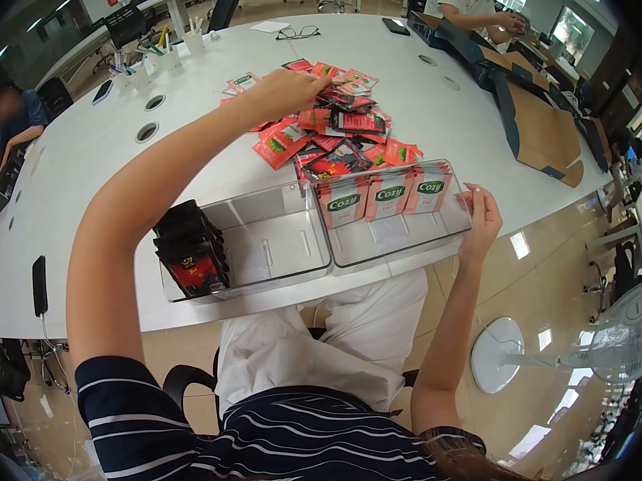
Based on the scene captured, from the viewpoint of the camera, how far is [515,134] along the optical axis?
406 millimetres

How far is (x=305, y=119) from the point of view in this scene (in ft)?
1.302

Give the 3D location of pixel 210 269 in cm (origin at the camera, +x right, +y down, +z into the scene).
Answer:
(-13.1, 3.5, 27.1)

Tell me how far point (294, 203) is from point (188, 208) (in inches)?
6.08

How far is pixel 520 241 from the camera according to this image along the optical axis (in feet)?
3.955

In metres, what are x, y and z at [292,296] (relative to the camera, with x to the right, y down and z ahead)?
(-0.038, 0.076, 0.328)

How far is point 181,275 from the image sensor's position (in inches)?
10.14

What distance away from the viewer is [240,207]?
345mm

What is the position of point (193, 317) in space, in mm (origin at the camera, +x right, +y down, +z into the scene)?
(-187, 114, 314)

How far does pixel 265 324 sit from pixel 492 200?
1.607ft

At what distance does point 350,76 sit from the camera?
18.72 inches

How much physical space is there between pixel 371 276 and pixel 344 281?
0.039 metres

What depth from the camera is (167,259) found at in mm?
246

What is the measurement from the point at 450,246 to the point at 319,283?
0.215 meters

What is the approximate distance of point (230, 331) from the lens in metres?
0.506

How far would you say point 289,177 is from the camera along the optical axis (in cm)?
38.1

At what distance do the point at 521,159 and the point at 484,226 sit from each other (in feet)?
1.075
